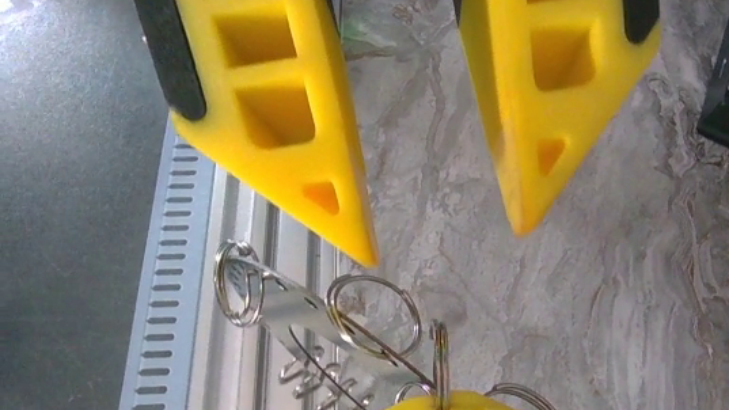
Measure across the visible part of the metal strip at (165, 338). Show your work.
True size ≈ 3.9 cm
Opposite edges: (132, 334), (193, 343)
Size in pixels = √((193 - 132)² + (343 - 334)²) = 62 px
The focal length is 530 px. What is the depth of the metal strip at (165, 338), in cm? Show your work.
Distance from the camera = focal length · true size / size in pixels = 530 · 3.9 / 62 = 33.3 cm
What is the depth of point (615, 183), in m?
0.42
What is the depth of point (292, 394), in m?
0.33
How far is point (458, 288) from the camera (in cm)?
37.0
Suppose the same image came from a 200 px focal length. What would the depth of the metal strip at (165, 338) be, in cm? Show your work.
Distance from the camera = focal length · true size / size in pixels = 200 · 3.9 / 62 = 12.6 cm
